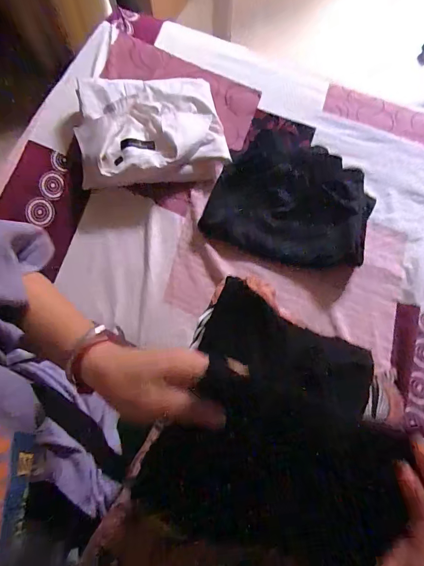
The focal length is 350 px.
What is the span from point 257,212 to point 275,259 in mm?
93

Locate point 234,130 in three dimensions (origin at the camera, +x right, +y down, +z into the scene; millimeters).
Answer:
(44, -299, 695)

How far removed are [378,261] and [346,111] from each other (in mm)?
331

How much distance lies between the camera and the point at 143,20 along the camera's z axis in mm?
830

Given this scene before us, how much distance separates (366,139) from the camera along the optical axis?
712mm

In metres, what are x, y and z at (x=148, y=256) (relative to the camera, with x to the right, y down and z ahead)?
(-0.114, -0.048, 0.631)

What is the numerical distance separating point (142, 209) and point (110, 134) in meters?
0.144

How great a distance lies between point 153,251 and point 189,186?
142mm

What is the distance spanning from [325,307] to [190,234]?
270 mm

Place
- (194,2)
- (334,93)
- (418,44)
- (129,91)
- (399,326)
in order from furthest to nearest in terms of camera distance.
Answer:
1. (418,44)
2. (194,2)
3. (334,93)
4. (129,91)
5. (399,326)

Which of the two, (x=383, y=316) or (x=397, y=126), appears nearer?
(x=383, y=316)

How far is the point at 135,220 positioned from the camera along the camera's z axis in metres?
0.648

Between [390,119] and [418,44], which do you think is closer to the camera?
[390,119]

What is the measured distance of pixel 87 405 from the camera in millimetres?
430

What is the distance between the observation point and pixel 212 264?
2.022 ft

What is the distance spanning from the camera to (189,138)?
643mm

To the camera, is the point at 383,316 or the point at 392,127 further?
the point at 392,127

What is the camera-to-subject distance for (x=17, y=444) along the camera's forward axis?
273mm

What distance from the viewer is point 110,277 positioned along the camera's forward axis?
0.612 meters

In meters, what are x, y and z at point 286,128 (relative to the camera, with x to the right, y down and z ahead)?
(0.148, -0.305, 0.702)

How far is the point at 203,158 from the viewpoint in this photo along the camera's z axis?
2.118ft

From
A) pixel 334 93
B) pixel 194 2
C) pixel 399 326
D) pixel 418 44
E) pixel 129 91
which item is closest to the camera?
pixel 399 326

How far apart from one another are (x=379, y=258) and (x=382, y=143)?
0.833 feet
